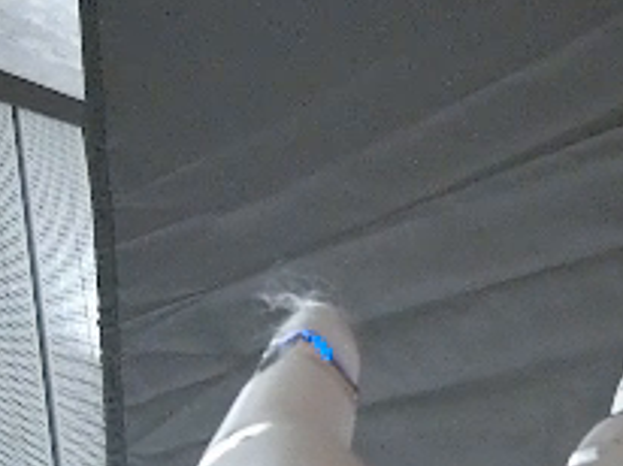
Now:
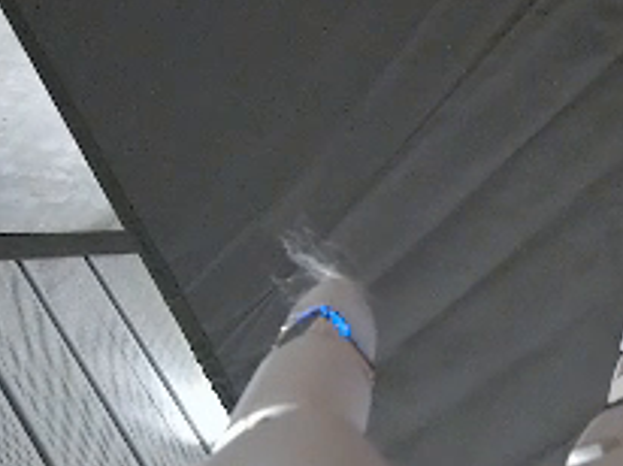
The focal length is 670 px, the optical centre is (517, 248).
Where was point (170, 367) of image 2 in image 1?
hidden
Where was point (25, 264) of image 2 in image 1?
[20, 113]
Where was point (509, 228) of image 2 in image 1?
[456, 359]
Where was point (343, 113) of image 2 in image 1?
[340, 152]
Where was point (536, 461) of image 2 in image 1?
out of view
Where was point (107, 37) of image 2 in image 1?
out of view
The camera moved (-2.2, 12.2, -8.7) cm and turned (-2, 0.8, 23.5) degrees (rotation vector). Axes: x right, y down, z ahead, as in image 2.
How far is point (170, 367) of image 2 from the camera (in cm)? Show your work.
Same point in image 1: hidden, so can't triangulate
Depth by eye: about 190.7 cm
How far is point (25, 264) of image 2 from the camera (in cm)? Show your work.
Same point in image 1: (20, 113)
Lens distortion: small, but non-square pixels can throw off triangulation
Depth by eye: about 174.2 cm
